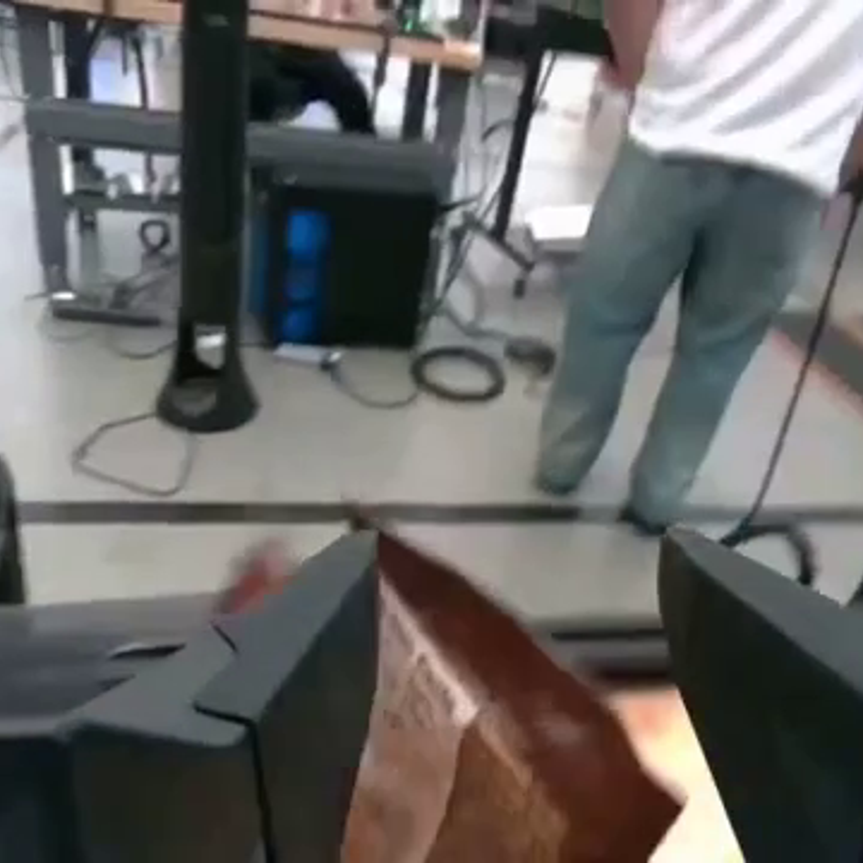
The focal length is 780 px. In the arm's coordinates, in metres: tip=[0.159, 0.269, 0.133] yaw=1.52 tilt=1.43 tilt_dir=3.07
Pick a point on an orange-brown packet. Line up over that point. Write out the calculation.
Orange-brown packet: at (473, 717)
Where the gripper would land: (473, 711)
Gap right in the picture ~ 0.000 m
Gap up in the picture ~ 0.000 m
Picture right, in the arm's axes = (cos(yaw), sin(yaw)) = (cos(1.52), sin(1.52)) = (0.051, 0.999)
Picture up, in the arm's axes = (-sin(yaw), cos(yaw)) = (-0.999, 0.051)
Move = gap right * picture right + gap up * picture up = 0.000 * (0.051, 0.999) + 0.000 * (-0.999, 0.051) = (0.000, 0.000) m
Goal = tip + move = (0.159, 0.269) + (0.000, 0.000) = (0.159, 0.269) m
Distance to move = sqrt(0.000**2 + 0.000**2) = 0.000 m
Lined up before the move (within 0.02 m)? 0.000 < 0.02, so yes
